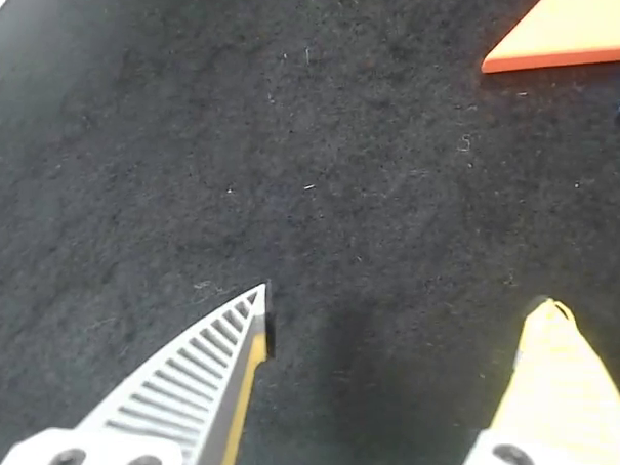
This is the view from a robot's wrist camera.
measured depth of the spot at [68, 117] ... 6.7 inches.
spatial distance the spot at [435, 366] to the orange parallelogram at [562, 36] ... 4.4 inches.
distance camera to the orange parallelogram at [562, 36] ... 6.0 inches.
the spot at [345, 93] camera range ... 6.4 inches.
